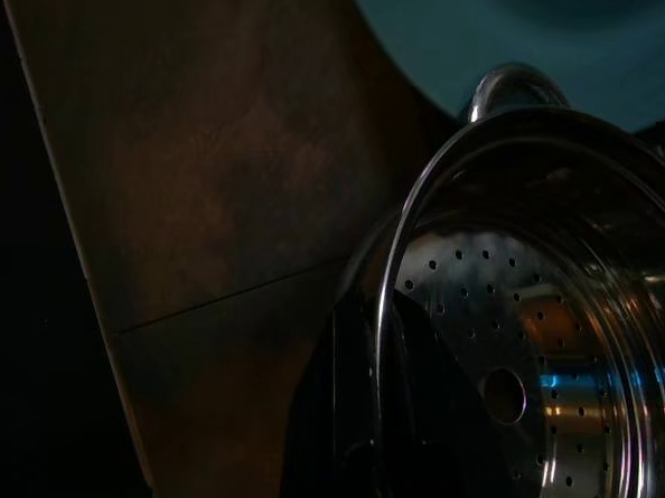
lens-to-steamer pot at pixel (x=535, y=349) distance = 21 cm
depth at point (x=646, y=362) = 21 cm
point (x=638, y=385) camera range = 21 cm
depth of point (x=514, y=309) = 22 cm
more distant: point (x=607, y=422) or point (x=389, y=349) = point (x=607, y=422)
